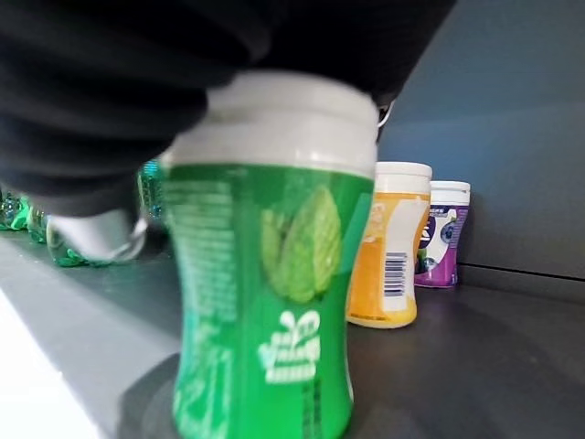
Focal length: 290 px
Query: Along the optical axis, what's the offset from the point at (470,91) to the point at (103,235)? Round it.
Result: -0.23 meters
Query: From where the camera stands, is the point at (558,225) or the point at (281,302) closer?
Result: The point at (281,302)
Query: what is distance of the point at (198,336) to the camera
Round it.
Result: 0.07 meters
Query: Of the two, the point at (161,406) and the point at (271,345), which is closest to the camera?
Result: The point at (271,345)
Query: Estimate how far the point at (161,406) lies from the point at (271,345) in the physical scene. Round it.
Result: 0.06 meters
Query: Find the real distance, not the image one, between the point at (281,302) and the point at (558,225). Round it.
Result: 0.32 meters
